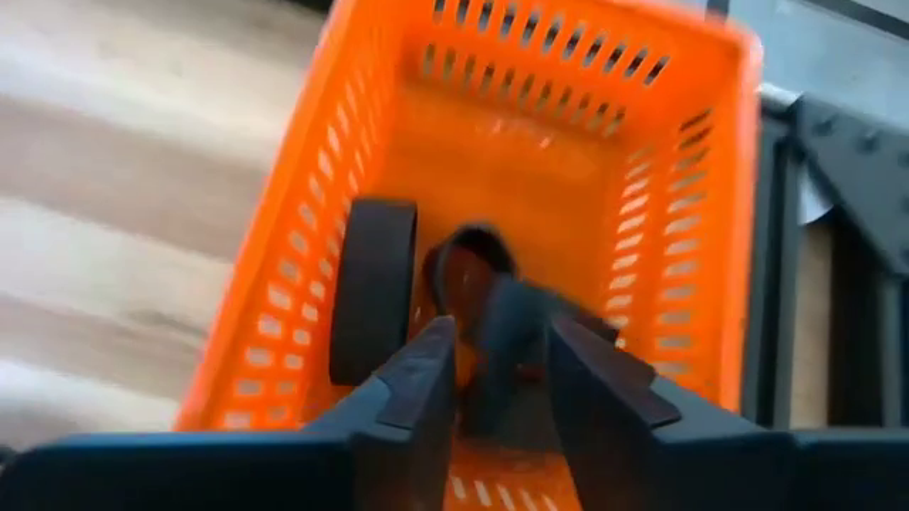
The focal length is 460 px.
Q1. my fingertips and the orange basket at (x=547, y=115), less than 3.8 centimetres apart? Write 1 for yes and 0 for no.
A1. 0

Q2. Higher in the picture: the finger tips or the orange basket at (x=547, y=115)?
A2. the orange basket at (x=547, y=115)

